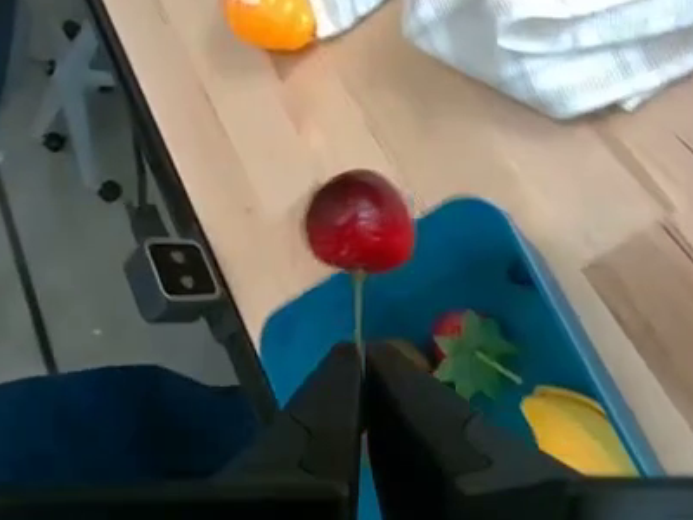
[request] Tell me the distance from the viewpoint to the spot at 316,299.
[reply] Approximately 250mm.
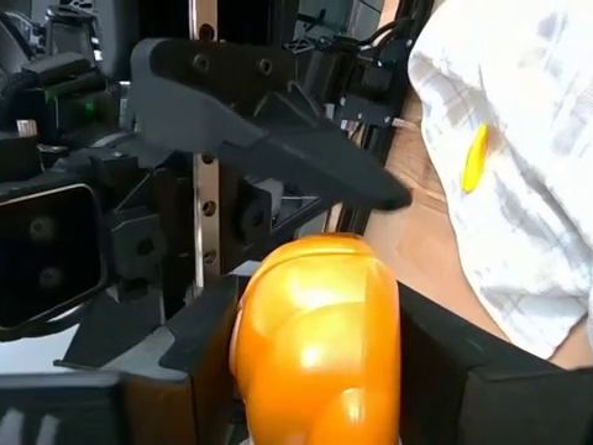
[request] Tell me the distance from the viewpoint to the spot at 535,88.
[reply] Approximately 344mm.
